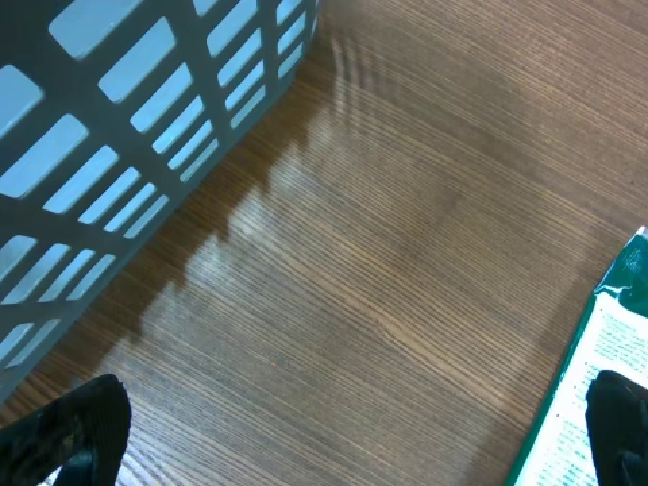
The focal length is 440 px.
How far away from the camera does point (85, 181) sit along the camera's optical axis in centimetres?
14.7

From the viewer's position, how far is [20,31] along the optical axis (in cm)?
9.1

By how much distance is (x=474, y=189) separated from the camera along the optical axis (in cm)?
27.0

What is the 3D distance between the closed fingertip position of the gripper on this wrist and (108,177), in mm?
117

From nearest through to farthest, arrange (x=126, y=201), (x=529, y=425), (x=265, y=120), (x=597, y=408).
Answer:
(x=597, y=408), (x=126, y=201), (x=529, y=425), (x=265, y=120)

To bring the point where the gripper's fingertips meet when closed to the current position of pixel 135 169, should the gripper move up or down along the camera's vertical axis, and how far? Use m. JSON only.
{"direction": "up", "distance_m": 0.062}

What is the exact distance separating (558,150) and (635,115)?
0.06 m

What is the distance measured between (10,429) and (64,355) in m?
0.20

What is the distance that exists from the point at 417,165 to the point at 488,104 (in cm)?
6.5

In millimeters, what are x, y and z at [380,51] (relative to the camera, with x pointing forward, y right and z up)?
(288, 38, 127)

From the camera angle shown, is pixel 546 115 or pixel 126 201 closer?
pixel 126 201

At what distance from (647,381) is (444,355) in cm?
11.7

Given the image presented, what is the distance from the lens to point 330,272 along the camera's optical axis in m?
0.26

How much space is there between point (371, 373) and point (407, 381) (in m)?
0.02

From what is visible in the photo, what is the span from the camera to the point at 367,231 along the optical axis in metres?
0.27

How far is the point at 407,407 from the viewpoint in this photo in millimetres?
245

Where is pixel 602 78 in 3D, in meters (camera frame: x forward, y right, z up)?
(0.285, 0.192, 0.113)

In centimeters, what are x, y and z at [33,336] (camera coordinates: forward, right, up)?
(20.5, -12.9, -4.2)

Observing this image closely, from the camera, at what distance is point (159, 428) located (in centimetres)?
24.5

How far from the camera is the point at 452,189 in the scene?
270mm

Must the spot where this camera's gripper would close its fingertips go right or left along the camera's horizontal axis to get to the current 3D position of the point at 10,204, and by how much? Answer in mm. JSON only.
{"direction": "left", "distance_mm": 91}

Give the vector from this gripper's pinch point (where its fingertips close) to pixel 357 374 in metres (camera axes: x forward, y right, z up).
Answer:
(0.154, 0.012, -0.041)

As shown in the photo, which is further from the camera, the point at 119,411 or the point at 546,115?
the point at 546,115

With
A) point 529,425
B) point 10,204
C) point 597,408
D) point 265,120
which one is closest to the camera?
point 597,408

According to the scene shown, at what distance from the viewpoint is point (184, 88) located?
0.521ft

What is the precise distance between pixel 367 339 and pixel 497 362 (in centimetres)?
7.8

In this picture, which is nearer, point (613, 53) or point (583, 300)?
point (583, 300)
